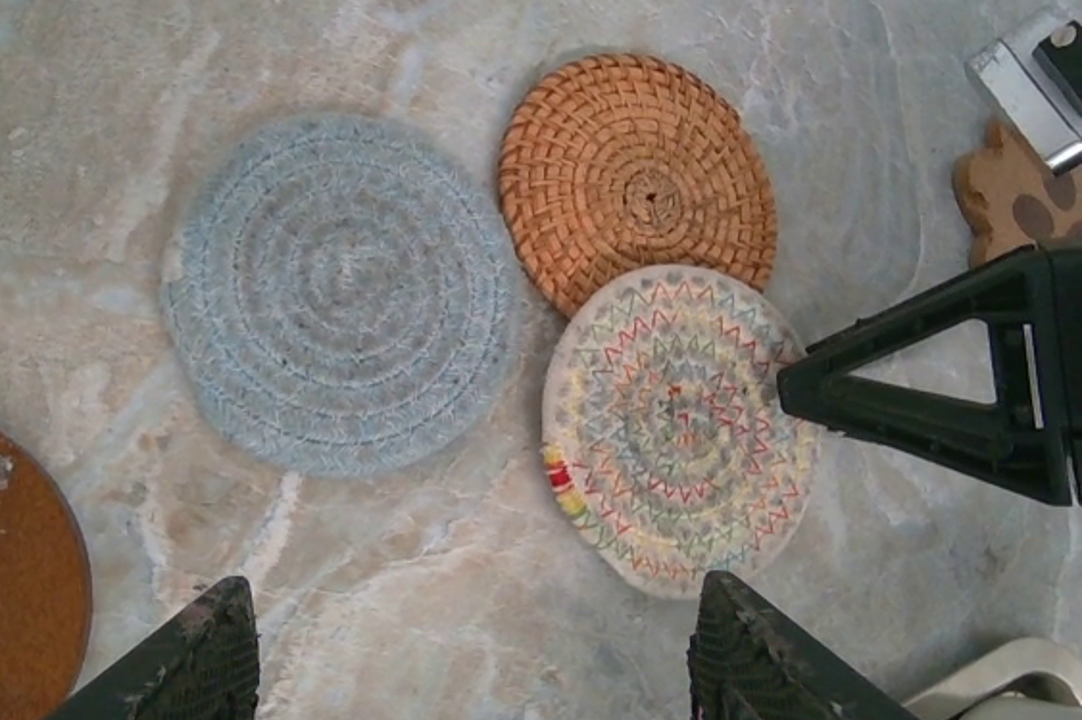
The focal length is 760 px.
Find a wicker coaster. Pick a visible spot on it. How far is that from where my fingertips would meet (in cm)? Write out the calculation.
Where the fingertips would meet: pixel (475, 616), depth: about 9.6 cm
Wicker coaster: pixel (631, 166), depth: about 25.9 cm
Forward = object depth - fingertip depth = 25.9 - 9.6 = 16.3 cm
Right of the fingertips: about 5.6 cm
Down from the fingertips: about -9.9 cm
Total distance = sqrt(forward^2 + right^2 + down^2) = sqrt(16.3^2 + 5.6^2 + (-9.9)^2) = 19.9 cm
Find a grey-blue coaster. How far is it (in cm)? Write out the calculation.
Position in the image: (341, 271)
Edges: (229, 440), (455, 166)
Size in the image = sqrt((455 - 229)^2 + (440 - 166)^2) = 355 px
True size: about 10.8 cm
Depth = focal length * true size / size in the image = 760 * 10.8 / 355 = 23.1 cm
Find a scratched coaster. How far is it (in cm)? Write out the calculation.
Position in the image: (679, 467)
Edges: (681, 265), (681, 596)
Size in the image = 596 - 265 = 331 px
True size: about 10.5 cm
Depth = focal length * true size / size in the image = 760 * 10.5 / 331 = 24.1 cm
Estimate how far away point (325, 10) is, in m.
0.240
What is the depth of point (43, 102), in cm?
20.8
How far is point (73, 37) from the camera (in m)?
0.214
